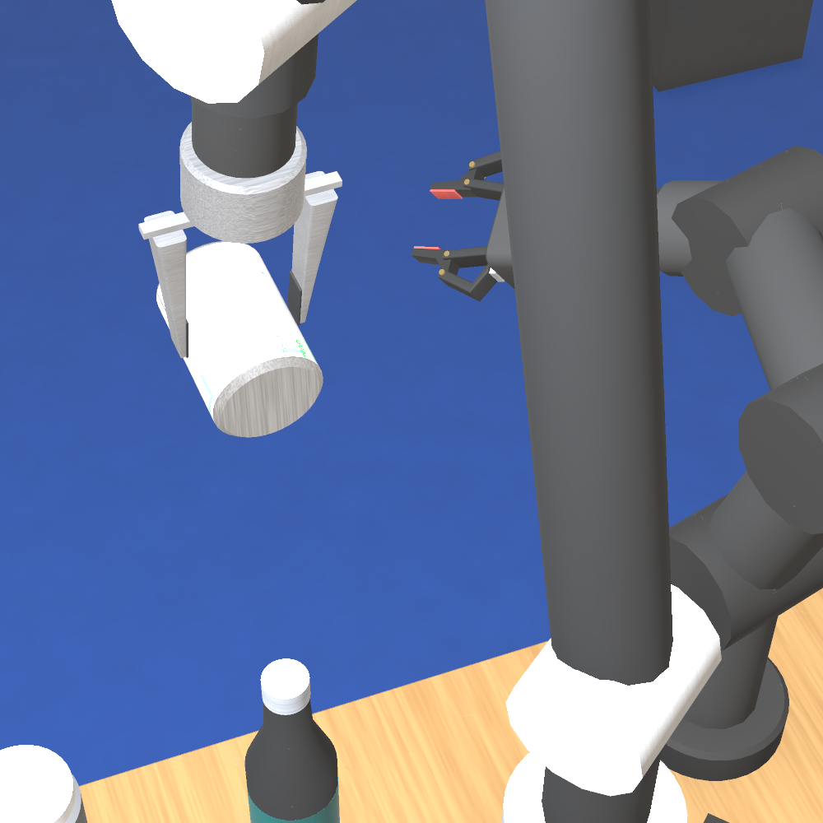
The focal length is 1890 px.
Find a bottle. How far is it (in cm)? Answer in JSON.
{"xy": [290, 754], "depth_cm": 118.7}
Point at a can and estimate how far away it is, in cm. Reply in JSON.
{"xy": [244, 342], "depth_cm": 115.9}
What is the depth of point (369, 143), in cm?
301.5
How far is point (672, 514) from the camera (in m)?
2.50
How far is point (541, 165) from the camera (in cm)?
90.0
